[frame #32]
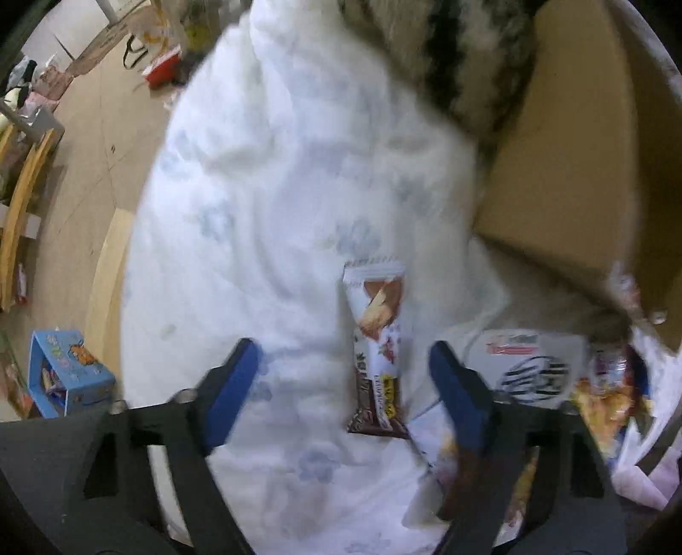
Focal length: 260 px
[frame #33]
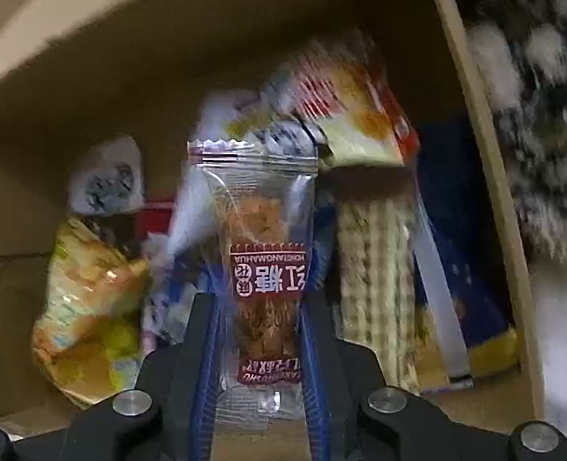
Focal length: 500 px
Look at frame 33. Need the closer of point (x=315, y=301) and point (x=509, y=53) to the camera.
Point (x=315, y=301)

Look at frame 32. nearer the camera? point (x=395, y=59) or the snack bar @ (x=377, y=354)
The snack bar @ (x=377, y=354)

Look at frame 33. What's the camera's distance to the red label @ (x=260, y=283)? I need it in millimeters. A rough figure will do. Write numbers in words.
One hundred twenty-one millimetres

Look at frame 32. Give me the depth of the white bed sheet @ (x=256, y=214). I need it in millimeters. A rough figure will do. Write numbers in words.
One hundred twenty-one millimetres

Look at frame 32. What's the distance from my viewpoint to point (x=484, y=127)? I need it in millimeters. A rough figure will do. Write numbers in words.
One hundred twenty-seven millimetres

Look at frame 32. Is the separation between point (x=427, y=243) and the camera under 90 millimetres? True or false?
False

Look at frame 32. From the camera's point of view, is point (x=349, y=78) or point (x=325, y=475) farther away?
Point (x=349, y=78)

